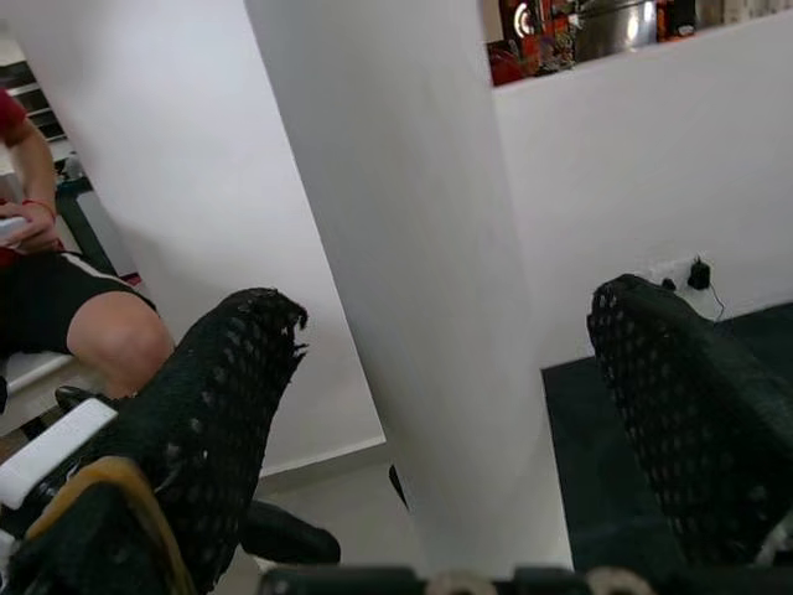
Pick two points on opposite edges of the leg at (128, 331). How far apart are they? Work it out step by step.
True size ≈ 13.7 cm
Opposite edges: (90, 365), (152, 310)
Apparent size = √((152 − 90)² + (365 − 310)²) = 83 px
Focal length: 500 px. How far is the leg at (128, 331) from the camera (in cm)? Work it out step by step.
Depth = focal length × true size ÷ apparent size = 500 × 13.7 ÷ 83 = 82.5 cm
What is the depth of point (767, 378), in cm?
6.4
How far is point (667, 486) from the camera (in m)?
0.074
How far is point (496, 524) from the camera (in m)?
0.094
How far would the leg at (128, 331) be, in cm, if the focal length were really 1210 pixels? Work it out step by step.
Depth = focal length × true size ÷ apparent size = 1210 × 13.7 ÷ 83 = 199.7 cm
